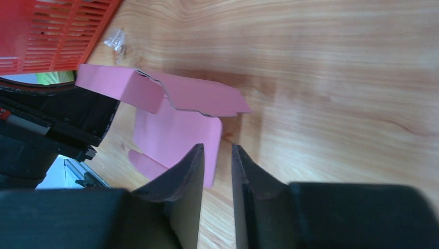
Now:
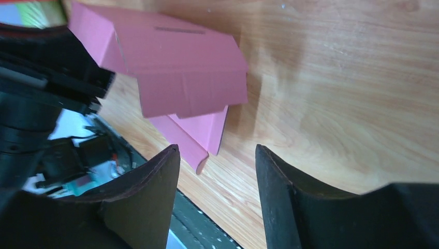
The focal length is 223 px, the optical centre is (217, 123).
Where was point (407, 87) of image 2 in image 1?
[333, 145]
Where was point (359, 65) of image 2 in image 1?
[304, 130]
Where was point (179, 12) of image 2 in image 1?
hidden
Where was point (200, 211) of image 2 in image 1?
out of view
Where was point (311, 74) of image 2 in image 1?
[276, 136]
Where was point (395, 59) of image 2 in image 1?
[324, 127]
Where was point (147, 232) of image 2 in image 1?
on the gripper
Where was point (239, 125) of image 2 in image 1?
[227, 174]
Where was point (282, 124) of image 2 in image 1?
hidden
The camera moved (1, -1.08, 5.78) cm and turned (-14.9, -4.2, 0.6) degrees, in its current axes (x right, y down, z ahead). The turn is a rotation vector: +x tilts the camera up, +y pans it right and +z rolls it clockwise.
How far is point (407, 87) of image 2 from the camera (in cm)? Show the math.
In image 1: (333, 145)
Lens distortion: small
Without the rotation = (333, 145) rotated by (14.9, 4.2, -0.6) degrees = (356, 85)
Disparity in x = 356 - 407 = -51 px
Pixels from centre = 356 - 217 = 139 px
Depth = (focal length × move right - pixels from centre × move ahead) / disparity = (223 × 1 - 139 × 5.78) / (-51) = (223 - 803.42) / (-51) = -580.42 / (-51) = 11.4 cm
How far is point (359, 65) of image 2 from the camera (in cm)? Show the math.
In image 1: (304, 130)
Lens distortion: small
Without the rotation = (304, 130) rotated by (14.9, 4.2, -0.6) degrees = (326, 69)
Disparity in x = 326 - 359 = -33 px
Pixels from centre = 326 - 217 = 109 px
Depth = (focal length × move right - pixels from centre × move ahead) / disparity = (223 × 1 - 109 × 5.78) / (-33) = (223 - 630.02) / (-33) = -407.02 / (-33) = 12.3 cm
